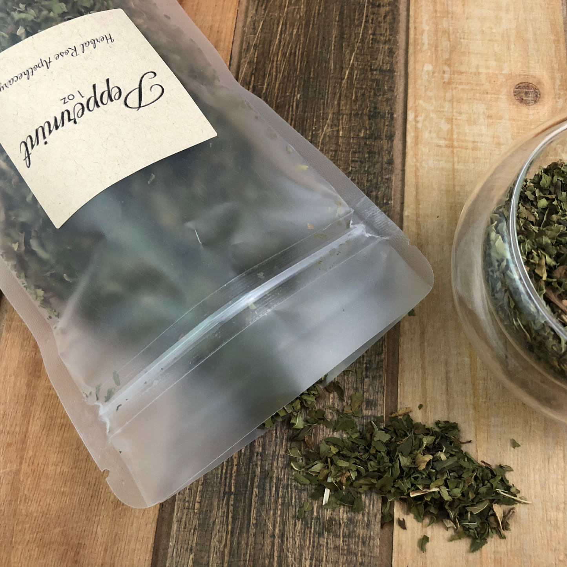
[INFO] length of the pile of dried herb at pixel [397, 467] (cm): 10.0
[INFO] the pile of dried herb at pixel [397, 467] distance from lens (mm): 260
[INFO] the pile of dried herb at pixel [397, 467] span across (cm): 4.4
